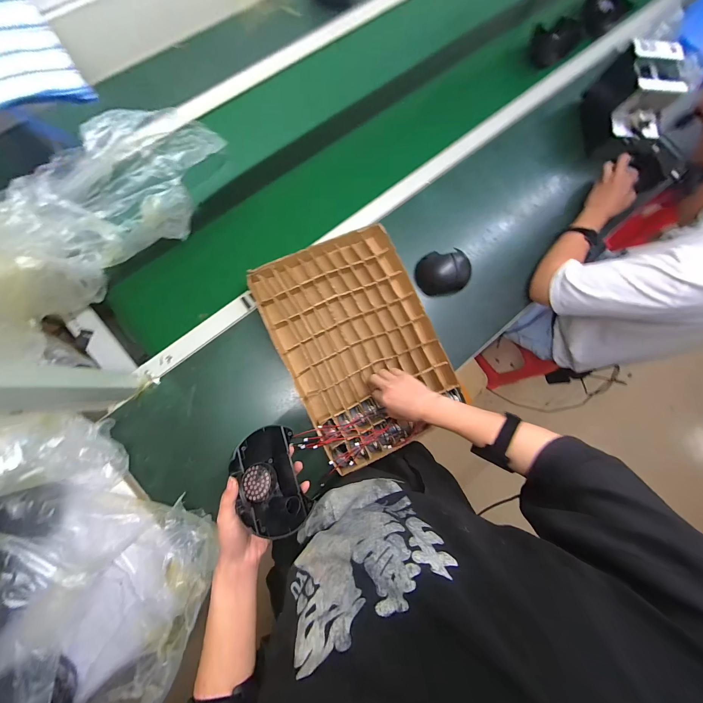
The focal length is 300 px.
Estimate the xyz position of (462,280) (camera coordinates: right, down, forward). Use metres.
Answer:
(0.251, -0.160, 0.667)

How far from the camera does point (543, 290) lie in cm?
69.4

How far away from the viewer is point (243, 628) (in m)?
0.36

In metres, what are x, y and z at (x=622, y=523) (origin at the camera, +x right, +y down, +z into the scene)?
(0.245, 0.155, 0.267)

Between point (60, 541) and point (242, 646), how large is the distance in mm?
385

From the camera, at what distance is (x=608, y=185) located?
2.390 feet

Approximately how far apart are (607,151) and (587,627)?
1.03 meters

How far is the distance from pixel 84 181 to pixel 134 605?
33.19 inches

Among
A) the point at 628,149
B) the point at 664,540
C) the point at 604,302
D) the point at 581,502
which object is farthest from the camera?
the point at 628,149

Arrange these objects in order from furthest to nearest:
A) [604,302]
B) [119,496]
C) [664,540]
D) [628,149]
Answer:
[628,149]
[604,302]
[119,496]
[664,540]

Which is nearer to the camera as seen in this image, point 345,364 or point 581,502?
point 581,502

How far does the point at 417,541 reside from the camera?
0.29 m

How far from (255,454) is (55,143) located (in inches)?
31.14

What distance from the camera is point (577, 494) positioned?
321 mm

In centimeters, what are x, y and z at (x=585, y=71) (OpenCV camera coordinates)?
(63.6, -76.0, 80.2)

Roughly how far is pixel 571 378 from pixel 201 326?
1253 millimetres

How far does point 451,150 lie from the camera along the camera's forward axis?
760mm

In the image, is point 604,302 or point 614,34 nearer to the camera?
point 604,302

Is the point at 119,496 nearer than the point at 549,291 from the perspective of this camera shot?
Yes

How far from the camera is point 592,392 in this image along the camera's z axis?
104.1cm

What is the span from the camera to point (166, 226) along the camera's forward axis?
0.63m

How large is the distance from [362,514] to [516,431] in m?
0.25

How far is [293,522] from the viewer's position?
1.239 ft
